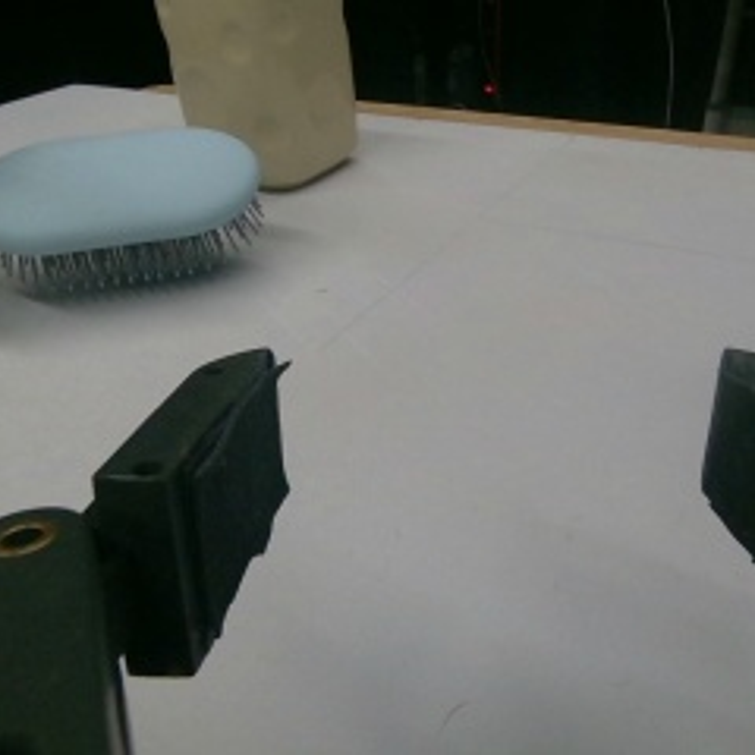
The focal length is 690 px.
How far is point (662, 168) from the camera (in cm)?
39.2
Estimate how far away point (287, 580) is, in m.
0.170
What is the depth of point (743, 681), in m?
0.144
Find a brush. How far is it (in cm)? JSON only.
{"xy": [114, 212], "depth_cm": 26.7}
